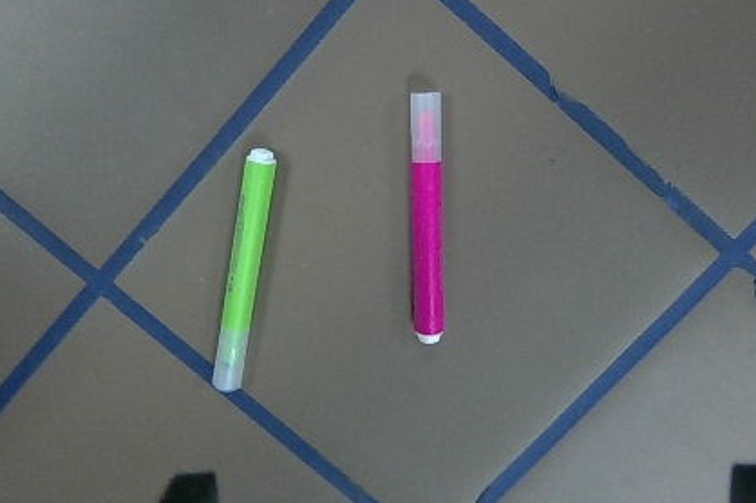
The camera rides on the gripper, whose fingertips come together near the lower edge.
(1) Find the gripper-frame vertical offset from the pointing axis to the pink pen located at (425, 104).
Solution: 7.2 centimeters up
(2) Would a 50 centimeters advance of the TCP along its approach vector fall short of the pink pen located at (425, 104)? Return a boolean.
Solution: false
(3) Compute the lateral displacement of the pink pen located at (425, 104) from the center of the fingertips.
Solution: 0.5 centimeters to the left
